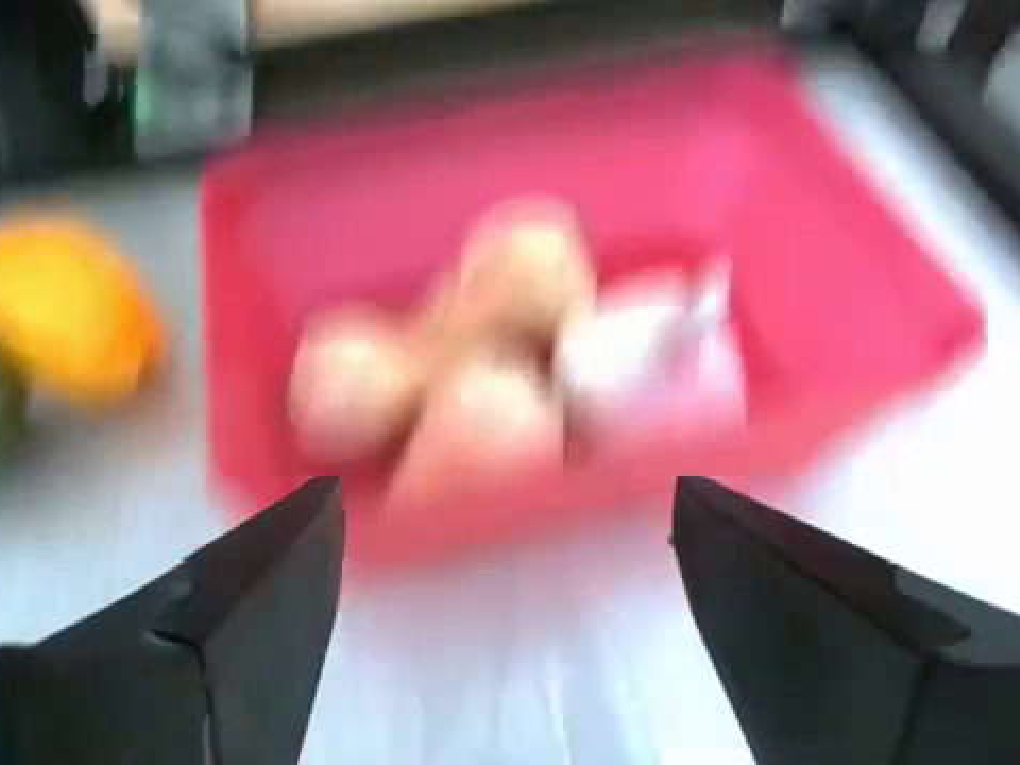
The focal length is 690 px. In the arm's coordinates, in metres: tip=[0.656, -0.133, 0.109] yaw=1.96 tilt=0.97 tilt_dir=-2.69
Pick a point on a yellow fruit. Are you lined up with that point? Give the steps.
Yellow fruit: at (49, 294)
Going straight down, the gripper lands at: (514, 657)
Gap right in the picture ~ -0.135 m
Gap up in the picture ~ 0.091 m
Picture right, in the arm's axes = (cos(yaw), sin(yaw)) = (cos(1.96), sin(1.96)) = (-0.379, 0.925)
Picture up, in the arm's axes = (-sin(yaw), cos(yaw)) = (-0.925, -0.379)
Move = gap right * picture right + gap up * picture up = -0.135 * (-0.379, 0.925) + 0.091 * (-0.925, -0.379) = (-0.033, -0.159) m
New position = tip + move = (0.656, -0.133) + (-0.033, -0.159) = (0.623, -0.292) m
Length of the move = sqrt((-0.033)**2 + (-0.159)**2) = 0.162 m
Lined up (within 0.02 m)? 0.162 >= 0.02, so no
